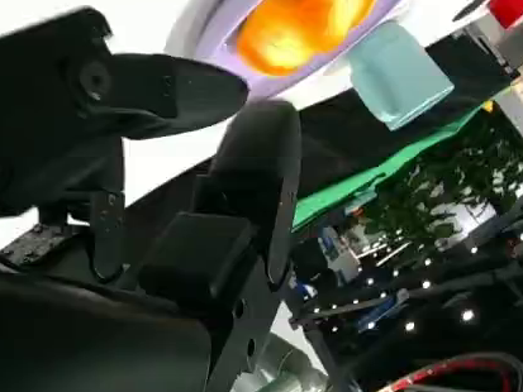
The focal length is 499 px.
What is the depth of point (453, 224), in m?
4.532
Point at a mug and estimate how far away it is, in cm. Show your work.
Position in the image: (395, 74)
Edges: (363, 101), (425, 50)
Span in the image = √((425 - 363)² + (101 - 50)²) = 80 px
Real span ≈ 8.1 cm
Depth = focal length · real span / span in the image = 499 · 8.1 / 80 = 50.5 cm
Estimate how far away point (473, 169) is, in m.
4.301
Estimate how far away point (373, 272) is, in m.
5.122
